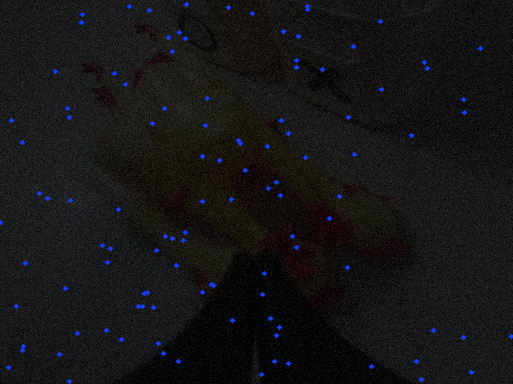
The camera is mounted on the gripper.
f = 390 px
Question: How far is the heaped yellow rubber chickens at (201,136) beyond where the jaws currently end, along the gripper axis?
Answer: 17.8 cm

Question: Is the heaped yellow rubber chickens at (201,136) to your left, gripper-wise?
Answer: yes

